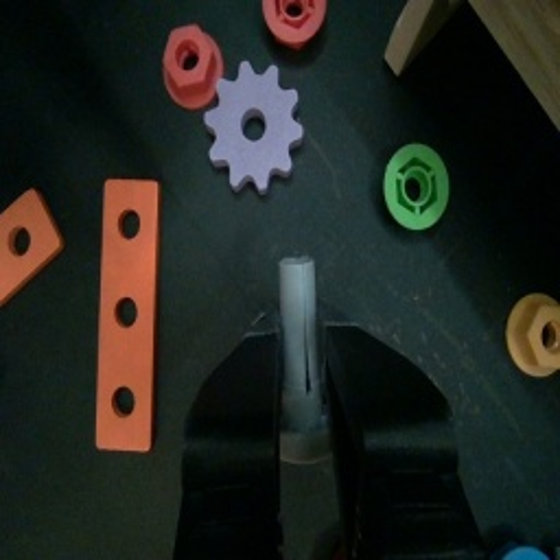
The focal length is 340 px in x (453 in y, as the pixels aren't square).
Query: In the camera view, which way is the red nut at x=193, y=62 from the orange nut at x=537, y=329: left or right?
Result: left
Query: I'm trying to figure out the layout here. Is the orange nut at x=537, y=329 on the left or the right of the green nut at x=416, y=184 in the photo?
Result: right
Query: Is the width of the green nut at x=416, y=184 smaller than 0.02 meters? Write 1 for yes and 0 for no.
Result: 0
Query: In the photo, is the orange nut at x=537, y=329 further right or further left than the grey nail?
Result: right
